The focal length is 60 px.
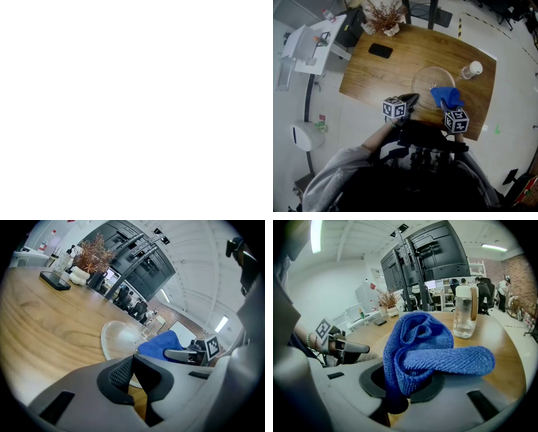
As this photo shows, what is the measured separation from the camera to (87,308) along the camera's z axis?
180 mm

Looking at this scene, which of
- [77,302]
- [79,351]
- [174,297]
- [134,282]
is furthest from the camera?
[174,297]

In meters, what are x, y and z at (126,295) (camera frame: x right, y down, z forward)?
(-0.230, -1.041, 2.024)

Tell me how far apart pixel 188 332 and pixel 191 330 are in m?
0.709

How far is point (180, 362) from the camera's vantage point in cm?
15.0

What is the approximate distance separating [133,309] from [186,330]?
2.484 m

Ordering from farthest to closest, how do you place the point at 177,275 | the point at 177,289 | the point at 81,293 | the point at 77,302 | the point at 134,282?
the point at 177,289 > the point at 177,275 > the point at 134,282 > the point at 81,293 > the point at 77,302

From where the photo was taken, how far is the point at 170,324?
129.99 inches

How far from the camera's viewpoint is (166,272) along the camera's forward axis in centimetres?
64.1

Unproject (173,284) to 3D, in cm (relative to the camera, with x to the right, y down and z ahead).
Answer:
(184.8, -187.3, 225.9)

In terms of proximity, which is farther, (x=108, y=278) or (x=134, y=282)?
(x=108, y=278)

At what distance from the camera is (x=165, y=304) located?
3.861 metres

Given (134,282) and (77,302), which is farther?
(134,282)

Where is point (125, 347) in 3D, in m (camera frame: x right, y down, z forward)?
(-0.021, 0.064, 0.172)

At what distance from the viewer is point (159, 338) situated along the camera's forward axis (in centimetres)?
19.9

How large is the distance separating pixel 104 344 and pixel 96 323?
7.4 cm

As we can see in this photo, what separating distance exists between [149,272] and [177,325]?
2.806 meters

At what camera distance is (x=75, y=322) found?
108 millimetres

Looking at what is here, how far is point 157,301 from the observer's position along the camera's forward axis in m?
4.128

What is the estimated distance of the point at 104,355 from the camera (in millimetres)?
110

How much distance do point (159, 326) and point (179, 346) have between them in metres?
0.205

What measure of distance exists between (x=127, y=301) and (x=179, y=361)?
2347 millimetres

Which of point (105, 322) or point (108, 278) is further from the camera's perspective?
point (108, 278)
